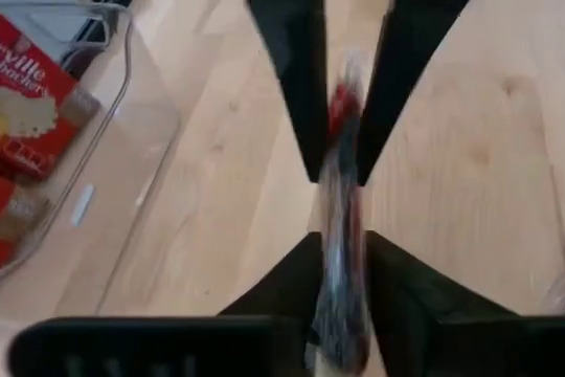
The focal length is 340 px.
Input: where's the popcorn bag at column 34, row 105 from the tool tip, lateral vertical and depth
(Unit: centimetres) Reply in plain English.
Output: You'd move 26.2 centimetres left, 2.6 centimetres up and 21.3 centimetres forward.
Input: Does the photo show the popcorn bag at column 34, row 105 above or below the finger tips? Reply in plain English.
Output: In the photo, the popcorn bag at column 34, row 105 is above the finger tips.
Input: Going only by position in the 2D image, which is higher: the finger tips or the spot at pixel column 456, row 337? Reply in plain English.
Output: In the 2D image, the finger tips appear higher than the spot at pixel column 456, row 337.
